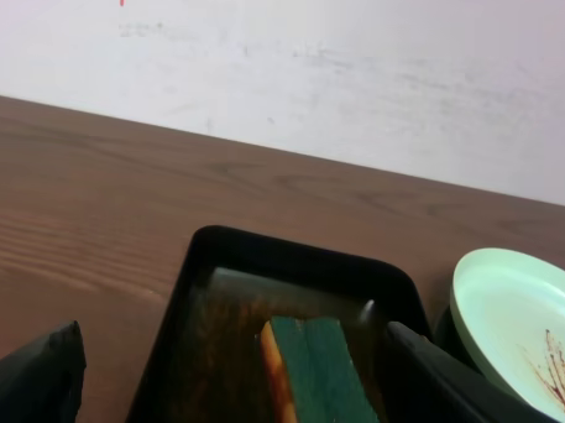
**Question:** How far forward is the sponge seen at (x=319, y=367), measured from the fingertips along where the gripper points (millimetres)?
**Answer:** approximately 109 millimetres

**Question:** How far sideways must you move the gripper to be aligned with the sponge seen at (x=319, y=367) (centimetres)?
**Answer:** right: 5.6 centimetres

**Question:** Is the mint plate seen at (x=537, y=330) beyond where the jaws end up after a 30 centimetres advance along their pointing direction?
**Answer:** no

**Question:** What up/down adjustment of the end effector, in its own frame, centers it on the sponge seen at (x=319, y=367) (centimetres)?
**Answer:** down: 13.2 centimetres

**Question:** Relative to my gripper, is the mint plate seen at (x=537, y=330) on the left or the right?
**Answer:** right

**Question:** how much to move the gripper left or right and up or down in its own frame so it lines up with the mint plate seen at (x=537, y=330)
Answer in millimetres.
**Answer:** right: 256 millimetres / down: 171 millimetres

